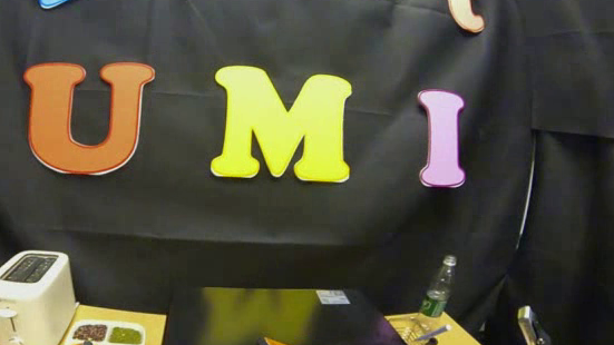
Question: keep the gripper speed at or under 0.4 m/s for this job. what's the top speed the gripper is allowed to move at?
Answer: the gripper can go no faster than 0.4 m/s.

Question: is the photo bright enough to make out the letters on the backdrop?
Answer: yes, it's lit well enough that the colourful letters show up clearly.

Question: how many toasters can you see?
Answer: just one

Question: Depth comparison between the small divided tray at (109, 339) and the white toaster at (28, 299): which is farther? Answer in JSON.
Answer: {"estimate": "small divided tray"}

Question: How far would I have to move to get from the point at (378, 67) to the point at (91, 19) in a straight line? (Unit: millimeters) Roughly is fine. Answer in JSON.
Answer: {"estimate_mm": 690}

Question: Between the small divided tray at (109, 339) and the white toaster at (28, 299), what's the distance? (Unit: millimeters) Roughly is fine. Answer in JSON.
Answer: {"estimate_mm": 184}

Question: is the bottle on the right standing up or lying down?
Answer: it's standing upright.

